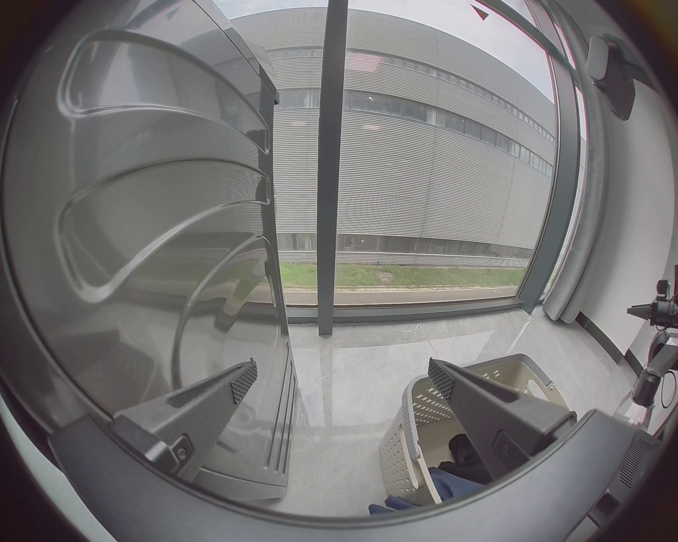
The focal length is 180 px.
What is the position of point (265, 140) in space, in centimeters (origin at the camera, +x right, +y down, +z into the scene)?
(-11.6, -20.9, 24.4)

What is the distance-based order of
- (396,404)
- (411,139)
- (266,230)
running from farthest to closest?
(411,139), (396,404), (266,230)

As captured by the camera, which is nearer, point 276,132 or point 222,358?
point 222,358

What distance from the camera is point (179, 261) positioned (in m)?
0.10

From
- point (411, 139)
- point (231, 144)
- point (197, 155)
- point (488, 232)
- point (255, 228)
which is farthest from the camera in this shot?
point (488, 232)

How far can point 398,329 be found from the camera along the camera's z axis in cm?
89.5

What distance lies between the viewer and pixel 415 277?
92.7cm

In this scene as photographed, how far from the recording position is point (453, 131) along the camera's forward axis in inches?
23.65

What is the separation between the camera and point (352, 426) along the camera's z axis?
47.7cm

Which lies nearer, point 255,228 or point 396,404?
point 255,228

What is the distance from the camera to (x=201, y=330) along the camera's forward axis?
12.5 centimetres

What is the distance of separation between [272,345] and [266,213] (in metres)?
0.24

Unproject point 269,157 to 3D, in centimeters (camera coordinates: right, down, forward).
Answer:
(-11.7, -19.4, 27.2)

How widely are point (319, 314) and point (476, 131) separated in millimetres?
1116

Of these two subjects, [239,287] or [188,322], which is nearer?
[188,322]

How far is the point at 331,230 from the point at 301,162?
289 mm

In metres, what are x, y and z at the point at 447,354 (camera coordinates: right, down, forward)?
(0.506, 0.389, 0.735)

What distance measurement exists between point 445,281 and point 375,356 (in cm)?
58.2

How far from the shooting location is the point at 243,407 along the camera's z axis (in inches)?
7.01

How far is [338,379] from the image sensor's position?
63.9cm

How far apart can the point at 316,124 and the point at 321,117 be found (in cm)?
11.4

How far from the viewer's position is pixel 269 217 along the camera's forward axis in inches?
12.09

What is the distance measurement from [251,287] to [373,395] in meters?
0.60
